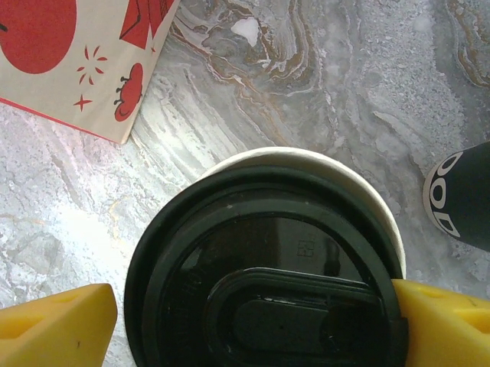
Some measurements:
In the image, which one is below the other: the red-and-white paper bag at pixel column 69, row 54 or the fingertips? In the image, the fingertips are below the red-and-white paper bag at pixel column 69, row 54.
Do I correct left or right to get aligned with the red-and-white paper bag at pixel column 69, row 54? left
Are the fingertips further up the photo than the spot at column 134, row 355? Yep.
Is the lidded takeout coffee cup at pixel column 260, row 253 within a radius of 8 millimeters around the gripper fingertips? Nope.
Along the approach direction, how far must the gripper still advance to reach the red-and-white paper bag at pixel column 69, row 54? The red-and-white paper bag at pixel column 69, row 54: 0.069 meters.
